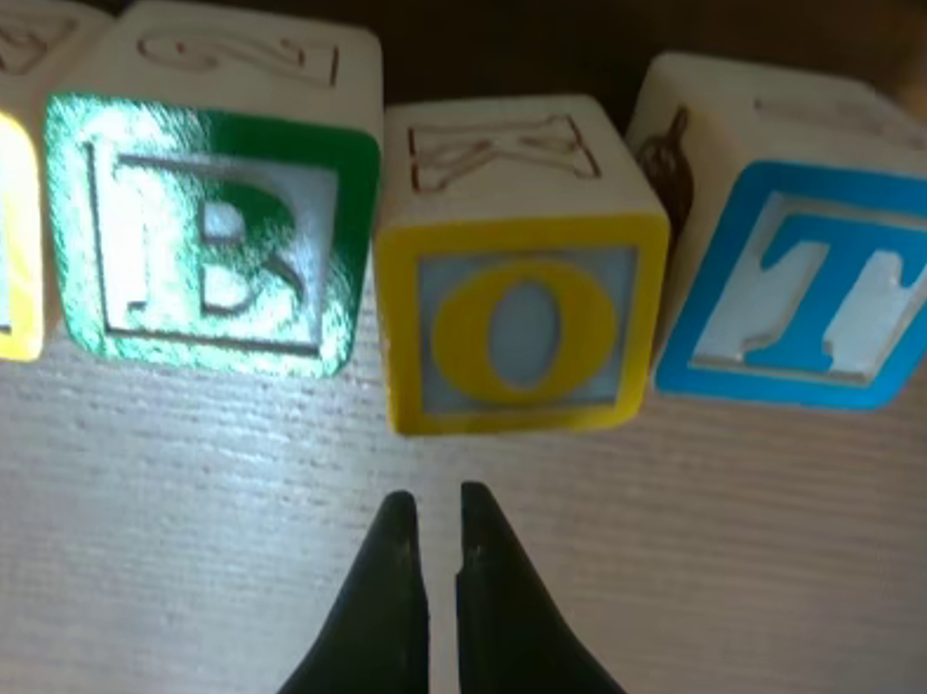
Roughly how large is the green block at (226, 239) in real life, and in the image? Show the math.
Physical size ≈ 3.0 cm
Endpoints: (53, 220), (366, 256)
Apparent size = √((366 - 53)² + (256 - 220)²) = 315 px
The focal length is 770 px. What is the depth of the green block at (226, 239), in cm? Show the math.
Distance = focal length × physical size / apparent size = 770 × 3.0 / 315 = 7.3 cm
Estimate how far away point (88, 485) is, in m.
0.137
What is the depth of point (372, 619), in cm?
6.4
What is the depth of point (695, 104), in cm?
8.3
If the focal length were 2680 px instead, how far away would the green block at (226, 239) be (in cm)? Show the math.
Distance = focal length × physical size / apparent size = 2680 × 3.0 / 315 = 25.5 cm
